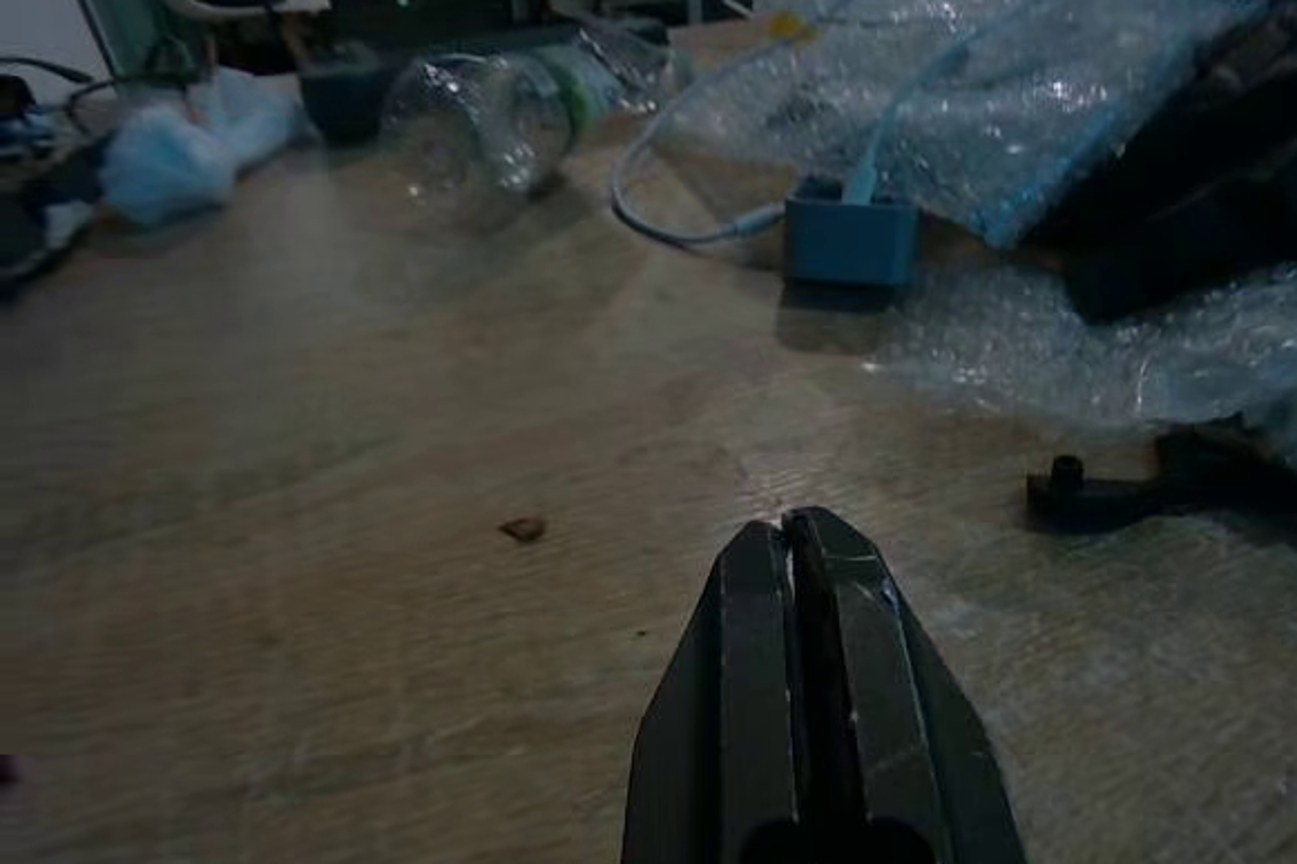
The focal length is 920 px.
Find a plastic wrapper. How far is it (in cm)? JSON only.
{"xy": [974, 81], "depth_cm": 30.8}
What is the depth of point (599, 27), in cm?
46.0
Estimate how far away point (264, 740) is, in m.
0.17
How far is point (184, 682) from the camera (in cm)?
18.5
